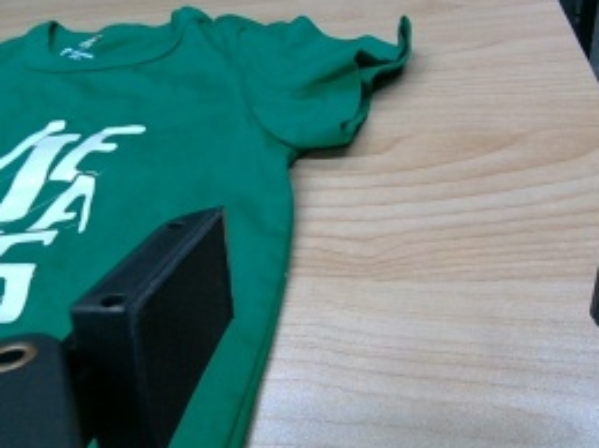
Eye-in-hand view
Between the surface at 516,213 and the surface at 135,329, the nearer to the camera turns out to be the surface at 135,329.
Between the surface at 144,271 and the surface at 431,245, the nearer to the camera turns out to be the surface at 144,271.
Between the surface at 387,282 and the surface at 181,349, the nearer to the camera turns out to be the surface at 181,349.
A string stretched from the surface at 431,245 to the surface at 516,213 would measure 1.4 inches.
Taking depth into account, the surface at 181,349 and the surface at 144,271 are 0.5 inches apart.
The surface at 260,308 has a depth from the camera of 6.4 inches.
